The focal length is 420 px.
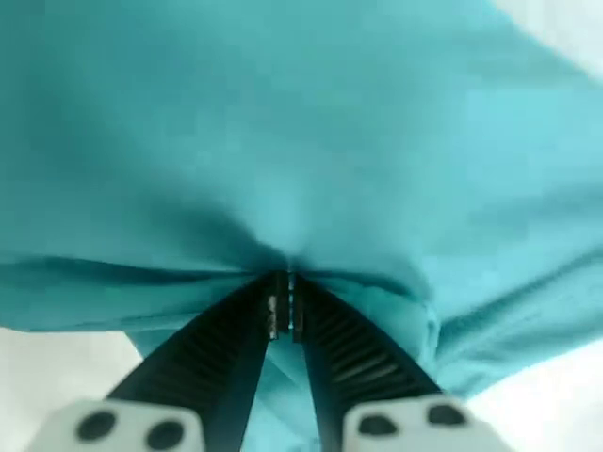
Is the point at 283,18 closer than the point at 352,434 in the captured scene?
No

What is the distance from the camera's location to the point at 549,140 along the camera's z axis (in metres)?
0.115

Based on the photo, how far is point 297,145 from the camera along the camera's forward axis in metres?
0.127

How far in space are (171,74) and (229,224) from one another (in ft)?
0.160

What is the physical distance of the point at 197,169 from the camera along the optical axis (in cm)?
13.3

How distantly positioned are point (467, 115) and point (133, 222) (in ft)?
0.354

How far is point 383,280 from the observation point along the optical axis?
0.482ft

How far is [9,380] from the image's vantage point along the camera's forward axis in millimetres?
200

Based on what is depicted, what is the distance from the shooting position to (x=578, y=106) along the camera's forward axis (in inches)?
4.36

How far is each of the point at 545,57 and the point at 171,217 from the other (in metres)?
0.116

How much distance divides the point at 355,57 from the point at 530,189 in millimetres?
63

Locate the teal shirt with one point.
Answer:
(302, 142)

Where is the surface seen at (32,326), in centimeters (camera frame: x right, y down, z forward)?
(-9.6, 3.5, 14.7)

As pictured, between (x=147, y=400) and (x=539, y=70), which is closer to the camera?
(x=147, y=400)

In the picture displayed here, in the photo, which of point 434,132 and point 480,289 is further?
point 480,289

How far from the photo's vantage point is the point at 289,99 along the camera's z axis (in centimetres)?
11.9

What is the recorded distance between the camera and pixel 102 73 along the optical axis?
0.392ft

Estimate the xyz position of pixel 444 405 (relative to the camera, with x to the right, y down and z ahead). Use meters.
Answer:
(0.024, 0.033, 0.078)
